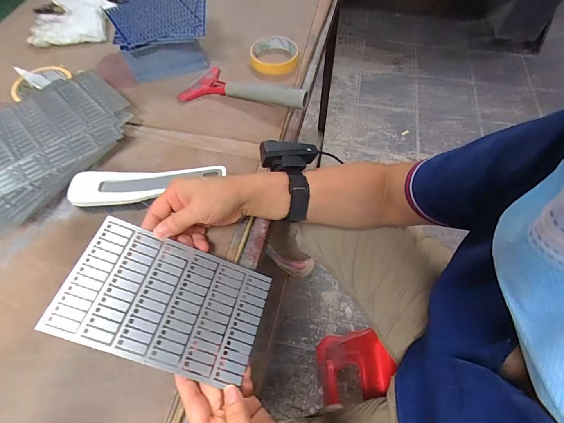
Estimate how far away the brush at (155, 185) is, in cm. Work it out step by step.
Edges: (70, 181), (225, 175)
Real size across the line of sight ≈ 20.2 cm
Apparent size = √((225 - 70)² + (181 - 175)²) = 155 px
Focal length ≈ 320 px
Depth = focal length · real size / apparent size = 320 · 20.2 / 155 = 41.7 cm
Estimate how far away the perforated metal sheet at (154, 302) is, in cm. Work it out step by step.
Edges: (68, 274), (255, 336)
Real size across the line of sight ≈ 20.3 cm
Apparent size = √((255 - 68)² + (336 - 274)²) = 197 px
Depth = focal length · real size / apparent size = 320 · 20.3 / 197 = 33.0 cm
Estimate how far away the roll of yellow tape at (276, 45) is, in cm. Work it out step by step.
Edges: (249, 55), (298, 55)
Real size across the line of sight ≈ 9.0 cm
Apparent size = 298 - 249 = 49 px
Depth = focal length · real size / apparent size = 320 · 9.0 / 49 = 58.8 cm
